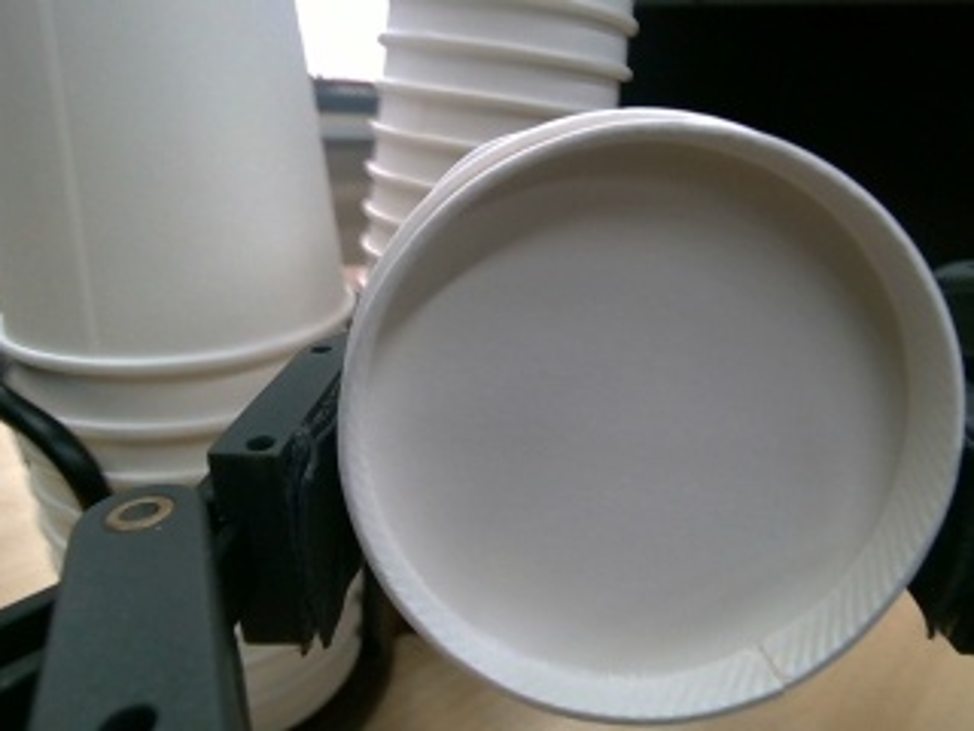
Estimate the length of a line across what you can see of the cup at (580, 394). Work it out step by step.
Physical span ≈ 6.9 cm
Edge pixels: (358, 320), (941, 515)
Span in the image = √((941 - 358)² + (515 - 320)²) = 615 px
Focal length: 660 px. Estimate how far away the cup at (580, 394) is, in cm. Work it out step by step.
Distance from the camera = focal length · physical span / span in the image = 660 · 6.9 / 615 = 7.4 cm
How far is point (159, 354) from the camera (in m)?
0.14
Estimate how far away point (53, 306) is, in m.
0.14
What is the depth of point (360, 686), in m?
0.22
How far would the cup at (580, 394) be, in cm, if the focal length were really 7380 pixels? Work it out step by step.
Distance from the camera = focal length · physical span / span in the image = 7380 · 6.9 / 615 = 82.8 cm
